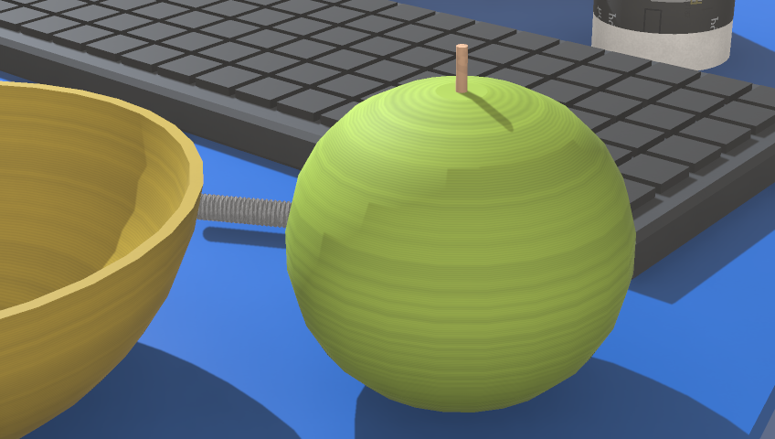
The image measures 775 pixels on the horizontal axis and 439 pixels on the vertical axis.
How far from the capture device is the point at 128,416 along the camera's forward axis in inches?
12.99

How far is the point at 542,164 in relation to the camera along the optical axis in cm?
29.7

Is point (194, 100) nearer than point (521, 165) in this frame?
No

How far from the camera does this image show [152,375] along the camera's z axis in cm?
34.6

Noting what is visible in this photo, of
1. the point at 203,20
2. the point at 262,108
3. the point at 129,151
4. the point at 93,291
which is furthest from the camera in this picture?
the point at 203,20

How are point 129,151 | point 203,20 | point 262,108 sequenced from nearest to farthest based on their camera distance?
point 129,151, point 262,108, point 203,20

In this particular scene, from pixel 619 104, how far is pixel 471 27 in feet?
0.305

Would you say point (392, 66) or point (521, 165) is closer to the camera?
point (521, 165)

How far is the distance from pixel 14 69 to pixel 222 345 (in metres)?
0.224

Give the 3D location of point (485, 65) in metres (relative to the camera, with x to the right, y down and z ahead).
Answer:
(0.034, -0.053, 0.498)

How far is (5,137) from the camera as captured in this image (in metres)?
0.380

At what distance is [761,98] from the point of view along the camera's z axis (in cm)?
46.6

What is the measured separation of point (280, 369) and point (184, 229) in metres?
0.058

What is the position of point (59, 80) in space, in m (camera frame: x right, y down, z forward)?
(-0.118, -0.050, 0.524)

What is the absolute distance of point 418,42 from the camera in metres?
0.522

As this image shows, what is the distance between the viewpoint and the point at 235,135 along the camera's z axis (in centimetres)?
47.1

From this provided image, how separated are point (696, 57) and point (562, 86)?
8.6 centimetres

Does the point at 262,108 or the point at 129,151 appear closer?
the point at 129,151

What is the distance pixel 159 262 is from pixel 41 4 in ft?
0.999

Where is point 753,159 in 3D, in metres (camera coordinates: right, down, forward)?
(0.108, -0.018, 0.429)

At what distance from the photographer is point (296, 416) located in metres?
0.329

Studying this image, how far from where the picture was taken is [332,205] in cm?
30.2

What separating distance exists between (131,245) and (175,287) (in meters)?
0.036
